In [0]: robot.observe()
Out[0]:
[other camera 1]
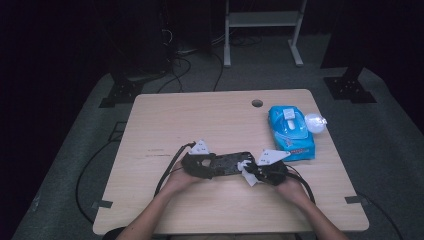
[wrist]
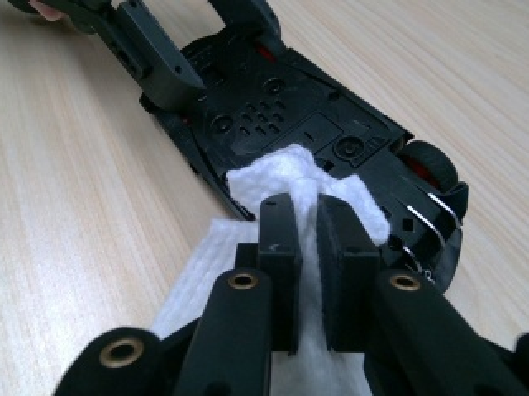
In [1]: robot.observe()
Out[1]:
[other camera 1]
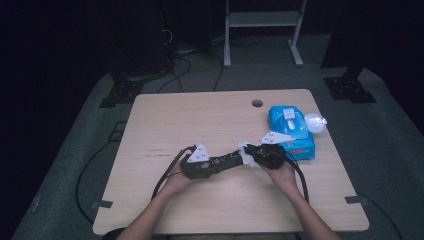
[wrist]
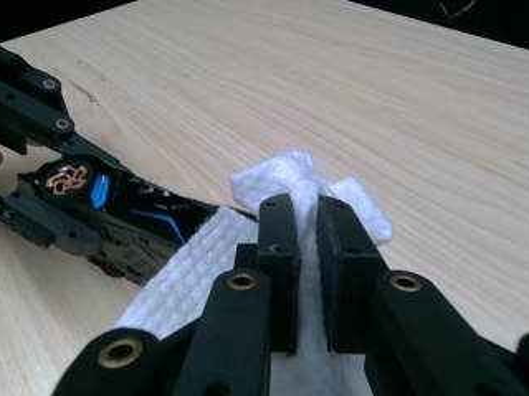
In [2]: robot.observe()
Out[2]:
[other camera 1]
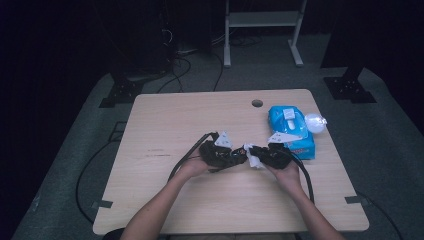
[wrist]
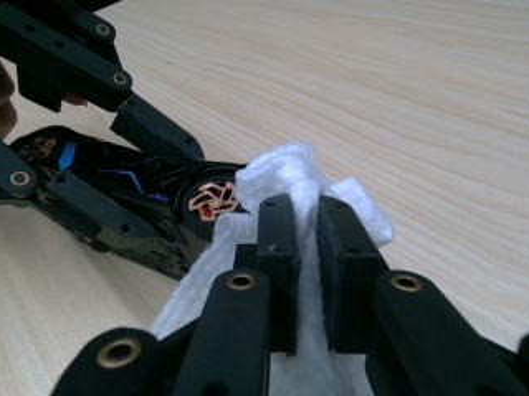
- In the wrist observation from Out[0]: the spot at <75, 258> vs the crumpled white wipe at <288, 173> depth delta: 1.7 inches
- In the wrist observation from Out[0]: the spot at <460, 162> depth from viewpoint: 7.5 inches
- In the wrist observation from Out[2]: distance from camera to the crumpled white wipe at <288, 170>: 3.8 inches
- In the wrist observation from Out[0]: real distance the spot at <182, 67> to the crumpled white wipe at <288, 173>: 2.8 inches
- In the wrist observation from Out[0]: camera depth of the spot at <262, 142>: 5.7 inches
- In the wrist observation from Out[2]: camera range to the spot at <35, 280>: 7.3 inches
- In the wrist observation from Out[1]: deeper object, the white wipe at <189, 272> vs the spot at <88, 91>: The spot at <88, 91>
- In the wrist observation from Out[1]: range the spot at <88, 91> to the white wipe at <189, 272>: 11.1 inches
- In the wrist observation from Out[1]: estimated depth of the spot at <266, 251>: 2.8 inches
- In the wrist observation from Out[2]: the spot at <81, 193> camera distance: 4.9 inches
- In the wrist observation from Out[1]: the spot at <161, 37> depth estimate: 15.7 inches
